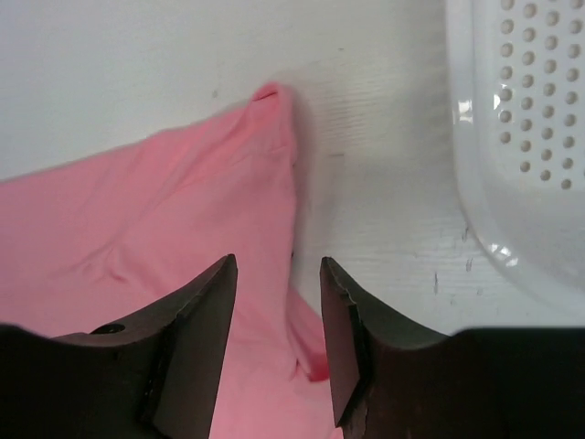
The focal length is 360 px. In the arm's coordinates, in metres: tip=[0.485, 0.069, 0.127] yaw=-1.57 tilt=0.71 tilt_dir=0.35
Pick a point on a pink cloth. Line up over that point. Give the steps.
Pink cloth: pixel (104, 232)
Going straight down, the gripper lands at: (329, 213)
Offset right in the picture ~ -0.198 m
Offset up in the picture ~ -0.029 m
Picture right, in the arm's axes = (cos(yaw), sin(yaw)) = (cos(-1.57), sin(-1.57)) = (0.001, -1.000)
Picture up, in the arm's axes = (-sin(yaw), cos(yaw)) = (1.000, 0.001)
Move = offset right * picture right + offset up * picture up = -0.198 * (0.001, -1.000) + (-0.029) * (1.000, 0.001) = (-0.029, 0.198) m
Target = tip + move = (0.485, 0.069) + (-0.029, 0.198) = (0.456, 0.267) m
Distance to move = sqrt((-0.029)**2 + 0.198**2) = 0.200 m
Lined up to begin with (within 0.02 m)? 0.200 >= 0.02, so no
